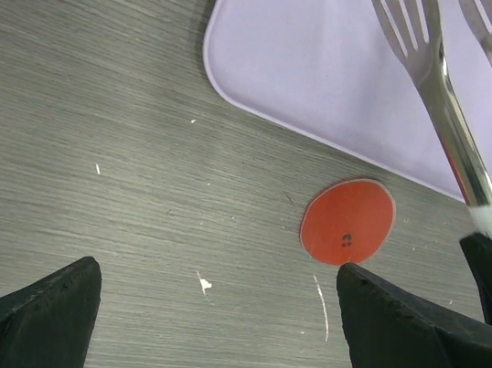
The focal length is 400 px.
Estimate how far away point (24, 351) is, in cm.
9.2
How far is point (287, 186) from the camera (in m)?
0.30
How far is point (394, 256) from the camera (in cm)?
35.9
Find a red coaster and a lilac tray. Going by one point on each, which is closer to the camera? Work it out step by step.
Red coaster: at (350, 212), depth ~ 32.5 cm
Lilac tray: at (302, 64), depth ~ 26.5 cm
Depths: 26.5 < 32.5
Closer: lilac tray
